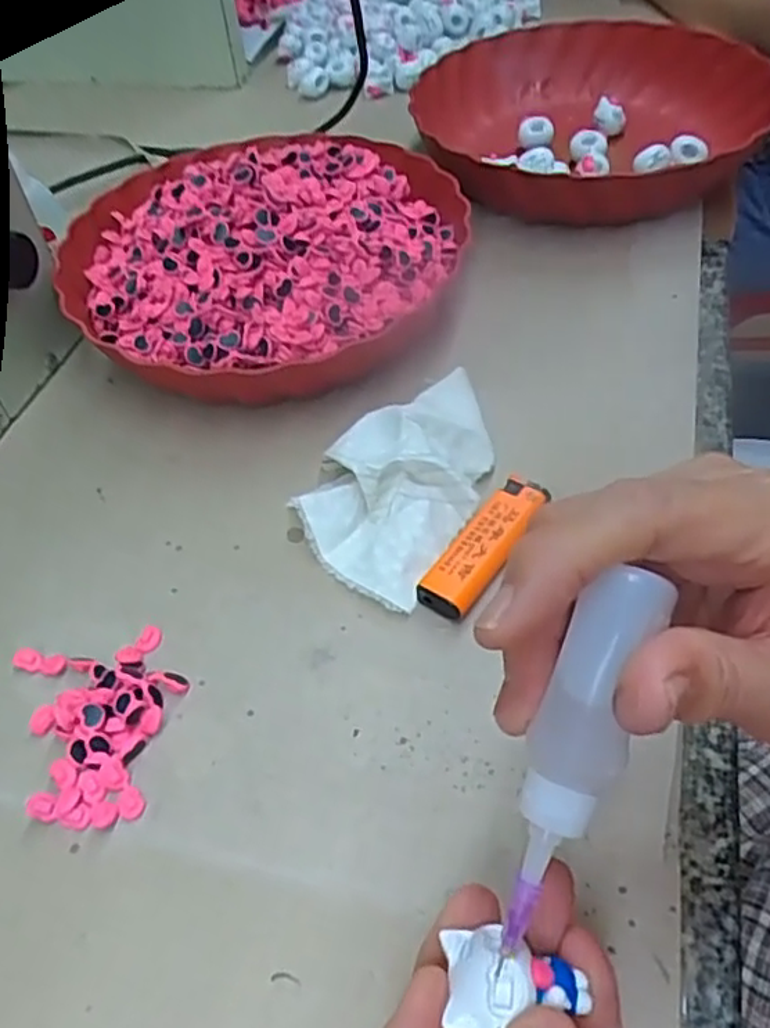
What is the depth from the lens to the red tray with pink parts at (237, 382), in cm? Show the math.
Edge pixels: (53, 278), (464, 257)
Real size across the line of sight ≈ 24.8 cm
Size in pixels = √((464 - 53)² + (278 - 257)²) = 412 px
Focal length ≈ 800 px
Distance from the camera = focal length × real size / size in pixels = 800 × 24.8 / 412 = 48.2 cm
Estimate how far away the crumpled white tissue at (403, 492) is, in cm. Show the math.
Edge pixels: (466, 373), (337, 579)
Real size across the line of sight ≈ 11.8 cm
Size in pixels = √((466 - 337)² + (579 - 373)²) = 243 px
Distance from the camera = focal length × real size / size in pixels = 800 × 11.8 / 243 = 38.8 cm
